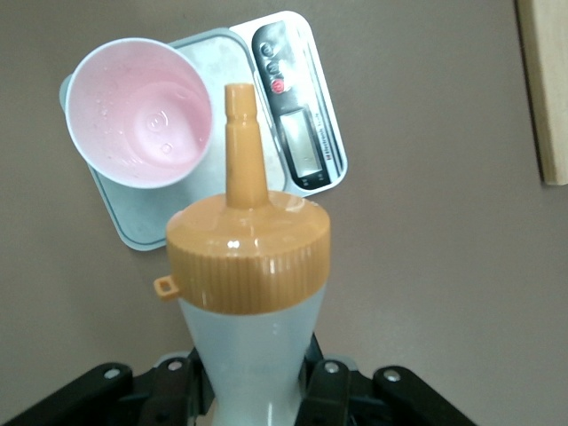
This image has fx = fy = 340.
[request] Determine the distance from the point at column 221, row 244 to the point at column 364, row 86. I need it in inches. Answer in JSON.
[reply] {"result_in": 11}
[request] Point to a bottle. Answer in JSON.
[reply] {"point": [248, 257]}
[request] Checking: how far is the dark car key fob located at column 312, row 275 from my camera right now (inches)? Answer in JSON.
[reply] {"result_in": null}
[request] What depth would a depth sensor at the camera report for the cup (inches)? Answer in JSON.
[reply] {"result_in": 9}
